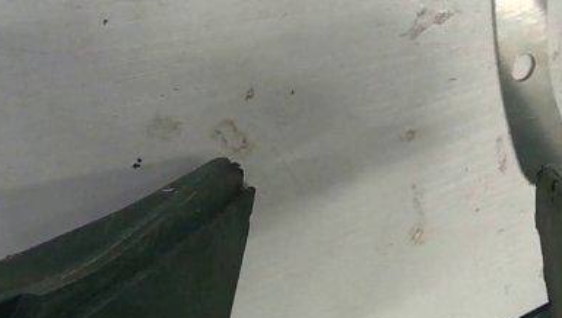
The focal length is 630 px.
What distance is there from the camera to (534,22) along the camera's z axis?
178 millimetres

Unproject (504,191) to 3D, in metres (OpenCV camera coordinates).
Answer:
(0.075, 0.012, 0.205)

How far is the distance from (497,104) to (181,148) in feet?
0.312

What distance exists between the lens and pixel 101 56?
137mm

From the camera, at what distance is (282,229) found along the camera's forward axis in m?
0.175

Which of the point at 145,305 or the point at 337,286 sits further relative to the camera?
the point at 337,286

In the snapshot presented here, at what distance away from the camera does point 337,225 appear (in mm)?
182

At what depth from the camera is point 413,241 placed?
7.73 inches

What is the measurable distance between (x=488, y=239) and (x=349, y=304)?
0.054 meters

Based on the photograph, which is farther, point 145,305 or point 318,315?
point 318,315

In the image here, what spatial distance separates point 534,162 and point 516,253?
0.120ft

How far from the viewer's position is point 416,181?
18.7 centimetres

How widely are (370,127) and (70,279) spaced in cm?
10.2

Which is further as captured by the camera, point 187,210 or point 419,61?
point 419,61

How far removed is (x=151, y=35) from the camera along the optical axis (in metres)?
0.139

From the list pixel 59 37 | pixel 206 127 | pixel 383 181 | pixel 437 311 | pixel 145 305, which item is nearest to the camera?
pixel 145 305

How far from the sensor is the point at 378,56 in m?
0.162

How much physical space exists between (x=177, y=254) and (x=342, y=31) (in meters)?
0.071

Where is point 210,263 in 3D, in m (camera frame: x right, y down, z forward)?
(-0.013, 0.020, 0.130)

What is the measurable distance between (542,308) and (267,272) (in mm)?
128

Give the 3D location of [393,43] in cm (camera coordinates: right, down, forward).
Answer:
(2.9, -3.0, 16.2)

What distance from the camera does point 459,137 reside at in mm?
186

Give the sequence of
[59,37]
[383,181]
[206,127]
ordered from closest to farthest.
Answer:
1. [59,37]
2. [206,127]
3. [383,181]
